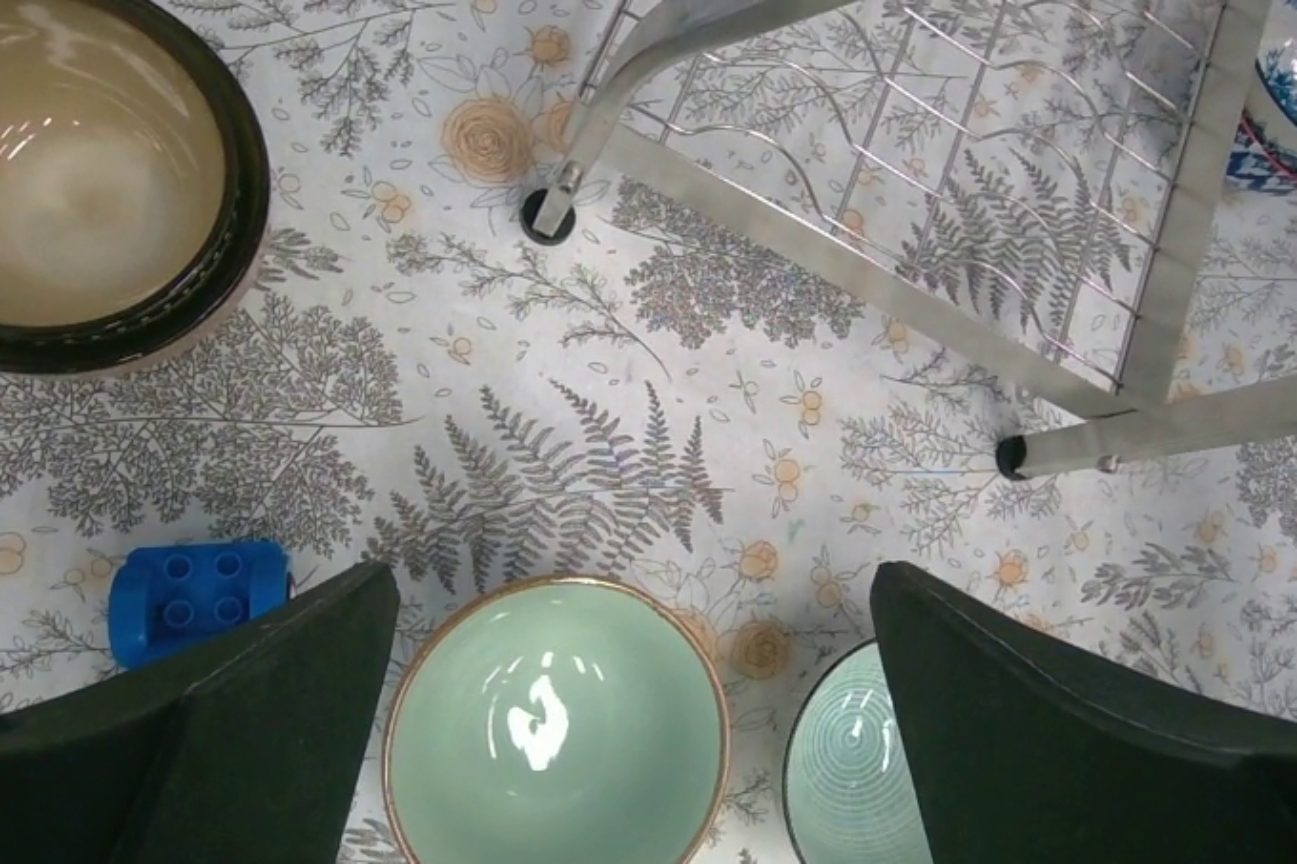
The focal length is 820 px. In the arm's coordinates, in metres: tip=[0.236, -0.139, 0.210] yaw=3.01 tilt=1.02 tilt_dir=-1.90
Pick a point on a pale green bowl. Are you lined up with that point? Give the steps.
Pale green bowl: pixel (554, 752)
Going straight down, the gripper lands at: (495, 566)
Error right in the picture ~ 0.023 m
Error up in the picture ~ -0.073 m
Picture right, in the arm's axes = (cos(yaw), sin(yaw)) = (cos(3.01), sin(3.01)) = (-0.991, 0.131)
Picture up, in the arm's axes = (-sin(yaw), cos(yaw)) = (-0.131, -0.991)
Move = error right * picture right + error up * picture up = 0.023 * (-0.991, 0.131) + (-0.073) * (-0.131, -0.991) = (-0.013, 0.075) m
Target = tip + move = (0.236, -0.139) + (-0.013, 0.075) = (0.223, -0.064) m
Distance to move = sqrt((-0.013)**2 + 0.075**2) = 0.076 m
Lined up (within 0.02 m)? 0.076 >= 0.02, so no
